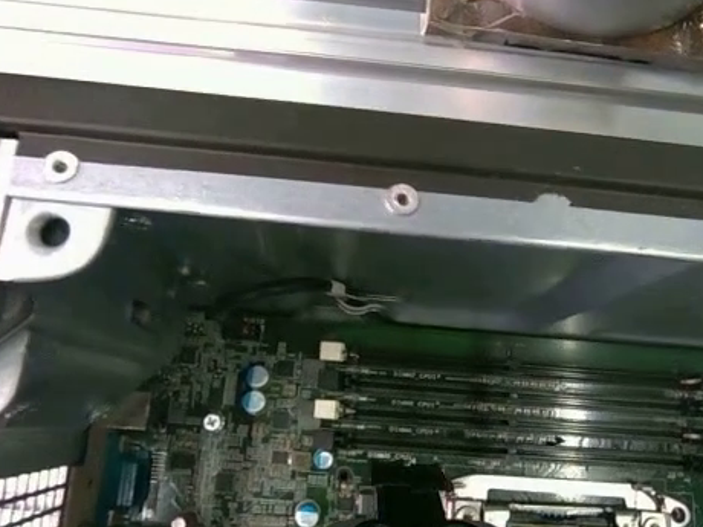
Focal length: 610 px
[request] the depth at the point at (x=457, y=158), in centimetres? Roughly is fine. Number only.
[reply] 9
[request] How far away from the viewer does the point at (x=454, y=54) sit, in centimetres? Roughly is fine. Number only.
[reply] 29
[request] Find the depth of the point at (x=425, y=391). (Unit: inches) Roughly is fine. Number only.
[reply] 9
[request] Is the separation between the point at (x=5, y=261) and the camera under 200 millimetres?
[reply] Yes
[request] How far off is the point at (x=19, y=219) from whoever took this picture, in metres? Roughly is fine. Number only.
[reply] 0.09
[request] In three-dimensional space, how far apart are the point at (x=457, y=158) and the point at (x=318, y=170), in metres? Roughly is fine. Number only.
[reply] 0.02
